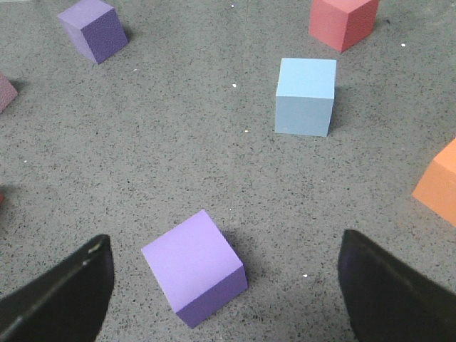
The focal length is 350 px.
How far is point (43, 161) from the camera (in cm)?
42.8
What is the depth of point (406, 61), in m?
0.459
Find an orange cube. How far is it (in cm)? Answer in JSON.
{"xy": [436, 188], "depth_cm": 32.0}
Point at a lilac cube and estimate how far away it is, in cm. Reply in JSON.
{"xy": [198, 271], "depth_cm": 27.1}
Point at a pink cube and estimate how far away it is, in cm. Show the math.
Pixel: (340, 23)
Edge pixels: (310, 26), (373, 26)
Apparent span = 373 - 310 = 63 px
Physical span: about 8.4 cm
Depth = focal length * physical span / apparent span = 350 * 8.4 / 63 = 46.7 cm
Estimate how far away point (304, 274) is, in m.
0.319
